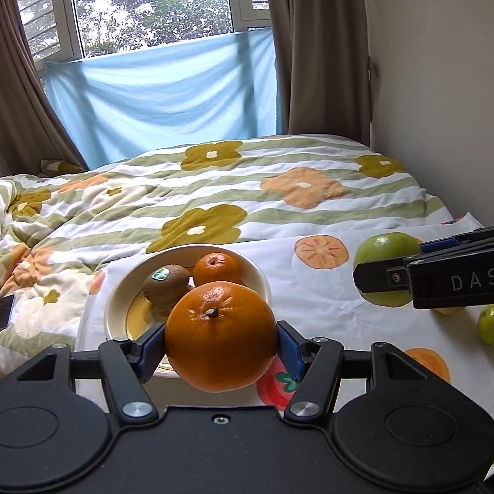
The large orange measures 53 millimetres across.
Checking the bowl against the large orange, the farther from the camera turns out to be the bowl.
